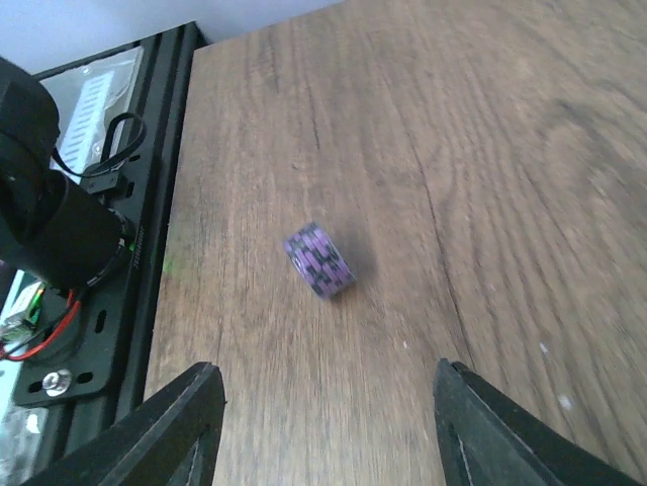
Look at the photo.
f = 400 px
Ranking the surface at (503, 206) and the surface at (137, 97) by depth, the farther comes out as the surface at (137, 97).
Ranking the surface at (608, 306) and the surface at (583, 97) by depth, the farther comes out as the surface at (583, 97).
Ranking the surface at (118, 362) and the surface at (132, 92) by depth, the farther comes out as the surface at (132, 92).
